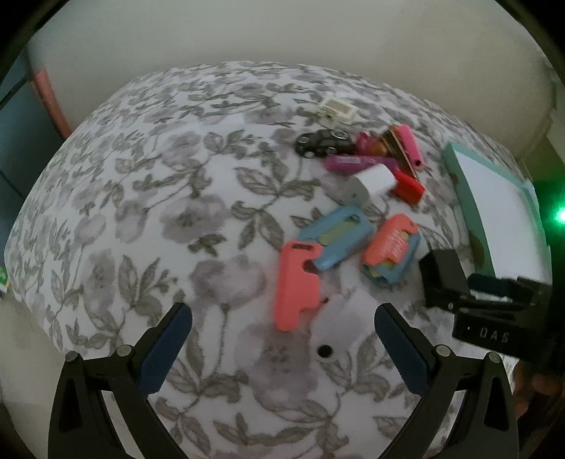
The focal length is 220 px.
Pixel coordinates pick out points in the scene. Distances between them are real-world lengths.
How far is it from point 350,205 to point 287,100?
0.758 feet

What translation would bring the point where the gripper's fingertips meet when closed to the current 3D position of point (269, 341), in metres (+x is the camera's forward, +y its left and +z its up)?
(0.027, 0.009, -0.042)

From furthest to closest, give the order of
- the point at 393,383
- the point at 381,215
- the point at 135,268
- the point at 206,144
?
the point at 206,144
the point at 381,215
the point at 135,268
the point at 393,383

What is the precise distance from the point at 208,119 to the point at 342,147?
20.5 centimetres

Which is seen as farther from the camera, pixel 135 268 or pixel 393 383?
pixel 135 268

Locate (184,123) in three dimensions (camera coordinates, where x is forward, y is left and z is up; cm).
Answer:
(28.2, 15.3, 19.0)

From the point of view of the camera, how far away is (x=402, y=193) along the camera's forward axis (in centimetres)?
21.4

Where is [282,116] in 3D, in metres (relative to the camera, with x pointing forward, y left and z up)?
(0.281, -0.002, 0.185)

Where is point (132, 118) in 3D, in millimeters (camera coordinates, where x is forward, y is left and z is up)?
(310, 303, 254)

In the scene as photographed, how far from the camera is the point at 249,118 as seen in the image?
27.6 centimetres

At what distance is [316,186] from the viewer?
224 millimetres

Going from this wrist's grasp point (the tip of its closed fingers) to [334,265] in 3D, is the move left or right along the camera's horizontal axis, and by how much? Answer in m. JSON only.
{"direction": "right", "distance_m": 0.047}

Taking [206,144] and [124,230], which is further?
[206,144]

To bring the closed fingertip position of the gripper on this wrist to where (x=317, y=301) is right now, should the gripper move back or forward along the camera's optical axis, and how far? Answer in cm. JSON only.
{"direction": "forward", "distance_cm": 2.4}

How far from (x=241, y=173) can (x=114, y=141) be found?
285mm

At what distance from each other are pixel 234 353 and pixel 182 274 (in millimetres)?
82

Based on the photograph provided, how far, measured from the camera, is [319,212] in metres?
0.21

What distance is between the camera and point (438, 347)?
6.1 cm

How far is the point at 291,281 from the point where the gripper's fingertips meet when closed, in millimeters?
30

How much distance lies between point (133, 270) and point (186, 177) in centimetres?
12.1

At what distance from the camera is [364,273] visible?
183 mm

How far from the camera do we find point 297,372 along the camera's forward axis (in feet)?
0.48

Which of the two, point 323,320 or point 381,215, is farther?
point 381,215

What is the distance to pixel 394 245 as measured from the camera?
17.2cm

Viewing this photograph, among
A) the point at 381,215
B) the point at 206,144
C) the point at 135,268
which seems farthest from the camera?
the point at 206,144

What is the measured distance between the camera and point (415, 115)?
12.48 inches

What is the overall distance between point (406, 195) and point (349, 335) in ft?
0.53
